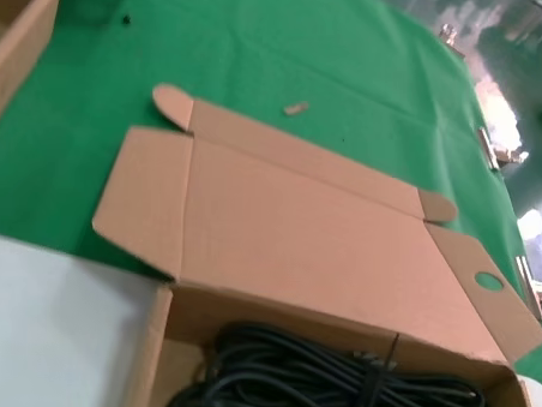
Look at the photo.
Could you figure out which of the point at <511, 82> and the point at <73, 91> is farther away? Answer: the point at <511, 82>
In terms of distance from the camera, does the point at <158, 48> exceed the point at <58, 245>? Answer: yes
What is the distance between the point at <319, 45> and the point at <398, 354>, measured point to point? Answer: 40.3 cm
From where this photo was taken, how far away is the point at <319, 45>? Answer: 57.2 cm
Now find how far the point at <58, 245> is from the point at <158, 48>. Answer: 22.4 cm
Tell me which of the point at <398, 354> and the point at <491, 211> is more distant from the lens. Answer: the point at <491, 211>
